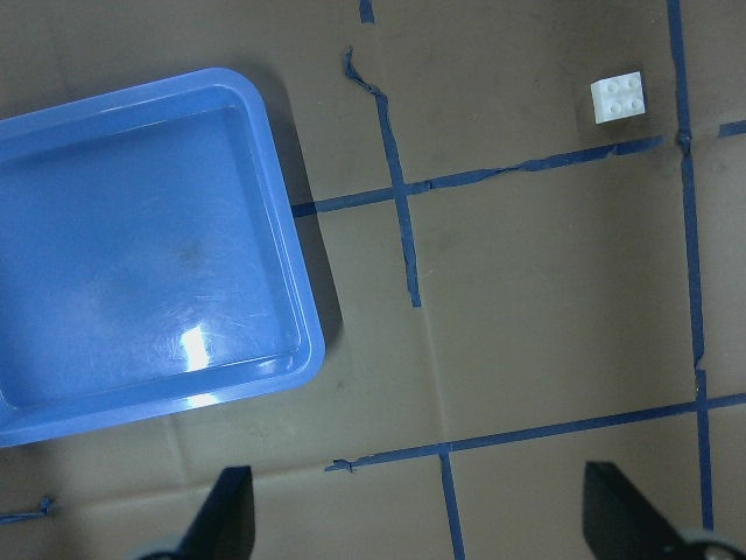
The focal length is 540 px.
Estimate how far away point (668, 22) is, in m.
0.42
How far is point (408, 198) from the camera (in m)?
0.45
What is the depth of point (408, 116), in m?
0.44
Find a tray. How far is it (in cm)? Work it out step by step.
Location: (141, 258)
Endpoints: (99, 96), (166, 413)
Size in pixels = sqrt((166 - 99)^2 + (413 - 96)^2) = 324 px
True size ≈ 26.6 cm
Distance = focal length * true size / size in pixels = 540 * 26.6 / 324 = 44.3 cm
